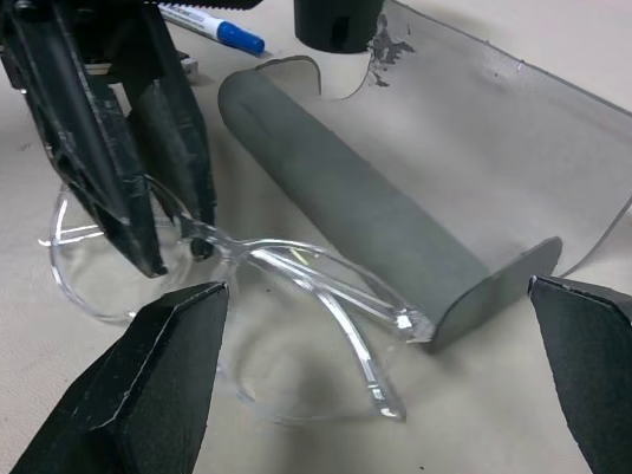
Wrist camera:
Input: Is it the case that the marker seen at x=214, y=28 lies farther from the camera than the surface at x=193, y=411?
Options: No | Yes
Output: Yes
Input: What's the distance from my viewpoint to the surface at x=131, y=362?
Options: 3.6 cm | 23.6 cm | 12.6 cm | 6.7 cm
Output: 6.7 cm
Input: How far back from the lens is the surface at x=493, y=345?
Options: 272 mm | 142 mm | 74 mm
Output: 142 mm
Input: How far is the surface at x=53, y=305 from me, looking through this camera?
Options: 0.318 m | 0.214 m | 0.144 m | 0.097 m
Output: 0.144 m
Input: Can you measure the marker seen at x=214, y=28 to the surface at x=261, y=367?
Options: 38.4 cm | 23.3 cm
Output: 23.3 cm
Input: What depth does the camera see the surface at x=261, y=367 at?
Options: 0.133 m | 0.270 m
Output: 0.133 m
